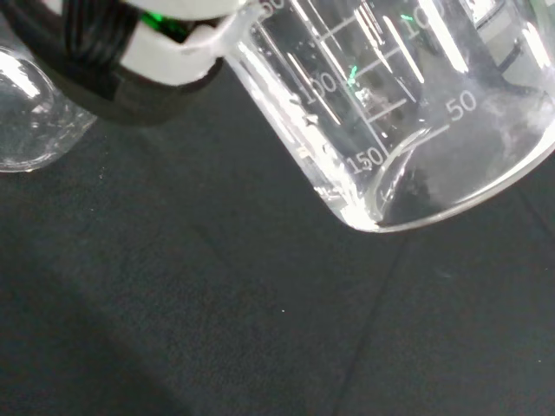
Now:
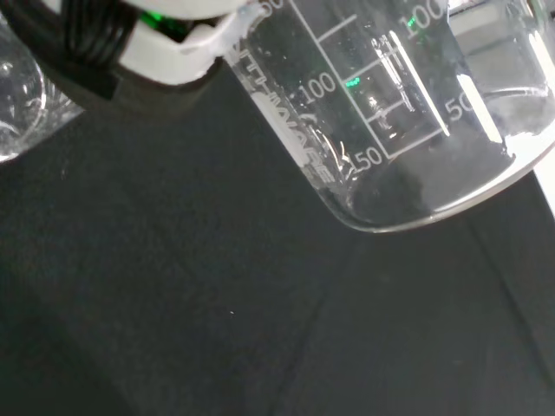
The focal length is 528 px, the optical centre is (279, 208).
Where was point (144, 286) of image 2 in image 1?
[189, 284]
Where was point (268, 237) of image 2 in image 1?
[314, 236]
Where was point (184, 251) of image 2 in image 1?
[227, 250]
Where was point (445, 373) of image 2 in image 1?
[531, 375]
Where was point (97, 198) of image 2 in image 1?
[136, 201]
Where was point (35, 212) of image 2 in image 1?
[75, 215]
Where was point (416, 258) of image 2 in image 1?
[482, 255]
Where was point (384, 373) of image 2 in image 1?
[460, 374]
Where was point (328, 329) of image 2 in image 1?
[390, 328]
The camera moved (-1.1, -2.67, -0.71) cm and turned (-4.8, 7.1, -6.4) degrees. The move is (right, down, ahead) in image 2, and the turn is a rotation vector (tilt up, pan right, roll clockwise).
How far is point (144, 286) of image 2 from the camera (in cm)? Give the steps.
In image 1: (189, 284)
Lens distortion: small
Corrected for the turn = (189, 284) rotated by (4.8, -7.1, 6.4) degrees = (115, 227)
Shift in y = 227 - 286 = -59 px
Pixels from centre = 227 - 208 = 19 px
Depth = (focal length * move down - pixels from centre * move ahead) / shift = (528 * (-2.67) - 19 * (-0.71)) / (-59) = (-1409.76 - (-13.49)) / (-59) = -1396.27 / (-59) = 23.7 cm
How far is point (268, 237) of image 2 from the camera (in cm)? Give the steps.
In image 1: (314, 236)
Lens distortion: small
Corrected for the turn = (314, 236) rotated by (4.8, -7.1, 6.4) degrees = (248, 192)
Shift in y = 192 - 237 = -45 px
Pixels from centre = 192 - 208 = -16 px
Depth = (focal length * move down - pixels from centre * move ahead) / shift = (528 * (-2.67) - (-16) * (-0.71)) / (-45) = (-1409.76 - 11.36) / (-45) = -1421.12 / (-45) = 31.6 cm
